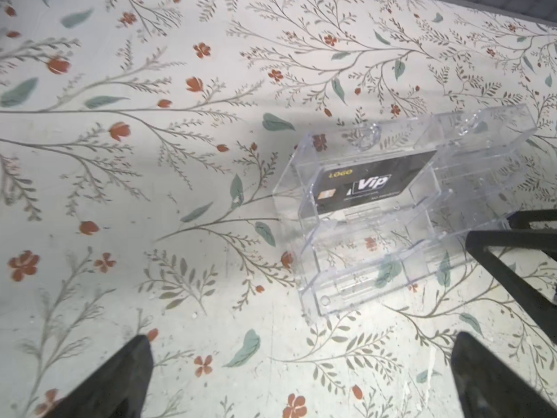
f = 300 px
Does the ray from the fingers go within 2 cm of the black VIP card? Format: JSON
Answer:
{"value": false}
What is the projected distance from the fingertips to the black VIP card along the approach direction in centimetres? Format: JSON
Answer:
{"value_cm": 13.6}
